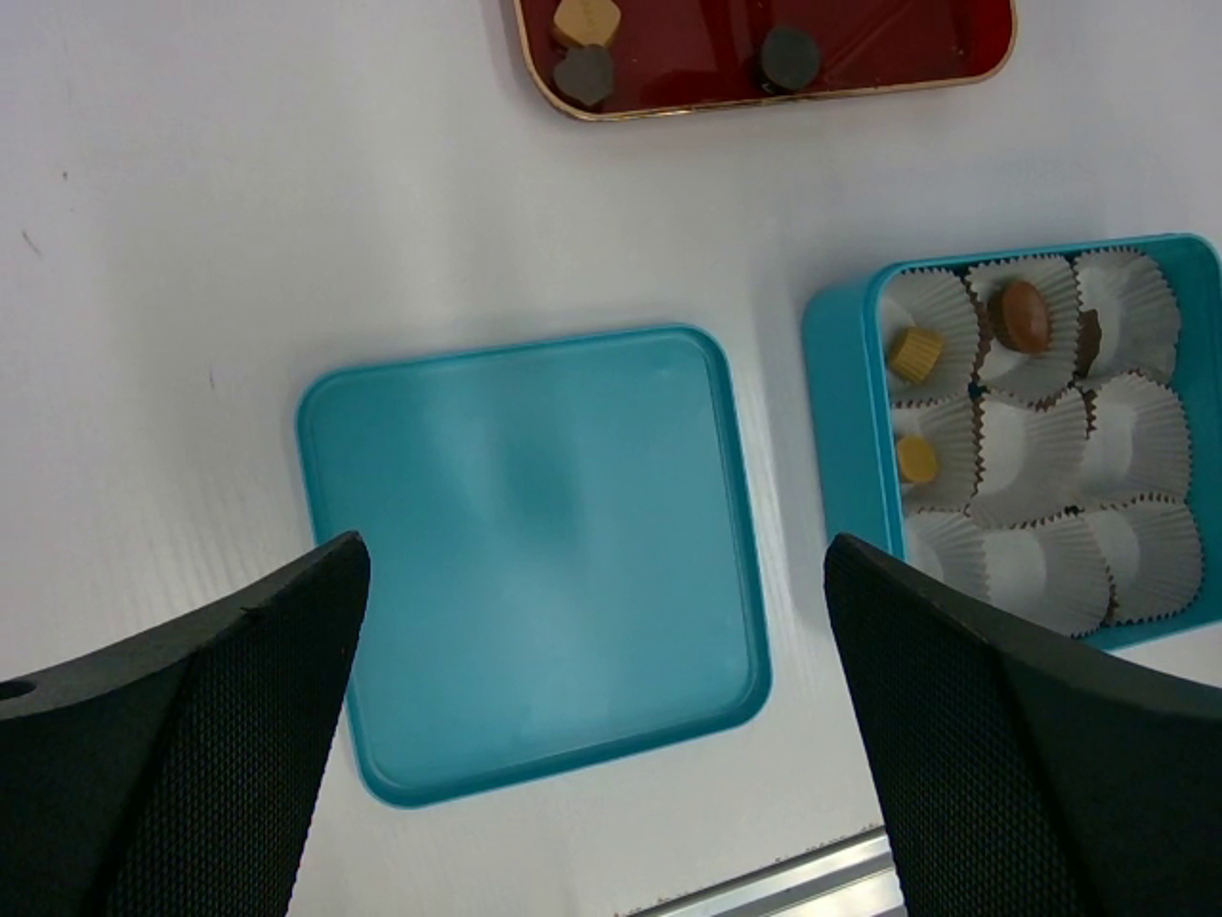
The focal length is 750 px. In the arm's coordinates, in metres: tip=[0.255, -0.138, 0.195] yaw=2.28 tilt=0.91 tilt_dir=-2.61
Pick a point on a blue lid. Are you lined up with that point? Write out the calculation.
Blue lid: pixel (537, 545)
Where the gripper would land if lowered straight down: (509, 510)
Offset right in the image ≈ 0.013 m
Offset up in the image ≈ -0.016 m
Image right, in the arm's axes = (cos(yaw), sin(yaw)) = (cos(2.28), sin(2.28)) = (-0.651, 0.759)
Image up, in the arm's axes = (-sin(yaw), cos(yaw)) = (-0.759, -0.651)
Move = offset right × image right + offset up × image up = 0.013 × (-0.651, 0.759) + (-0.016) × (-0.759, -0.651) = (0.004, 0.020) m
New position = tip + move = (0.255, -0.138) + (0.004, 0.020) = (0.259, -0.118) m
Length of the move = √(0.004² + 0.020²) = 0.02040 m
Lined up (within 0.02 m)? 0.02040 ≥ 0.02, so no
